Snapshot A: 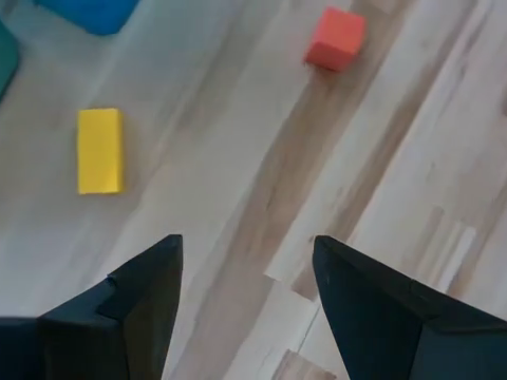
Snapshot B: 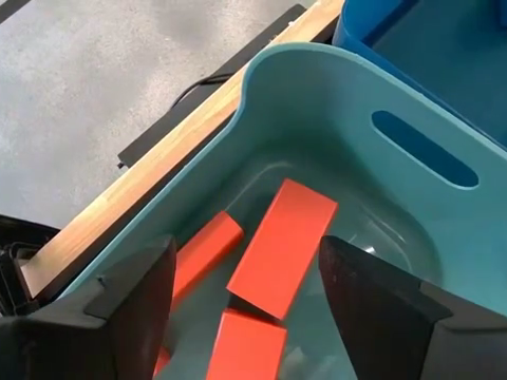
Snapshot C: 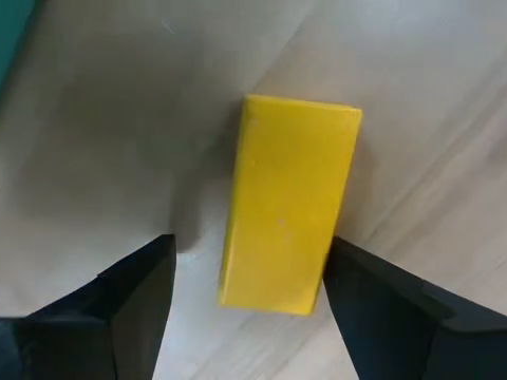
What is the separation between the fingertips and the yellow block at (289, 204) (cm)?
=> 3 cm
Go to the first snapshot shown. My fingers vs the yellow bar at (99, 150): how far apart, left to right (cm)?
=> left by 10 cm
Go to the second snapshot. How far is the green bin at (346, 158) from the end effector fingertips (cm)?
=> 9 cm
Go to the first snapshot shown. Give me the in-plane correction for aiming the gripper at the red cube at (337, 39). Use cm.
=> right by 7 cm; up by 8 cm
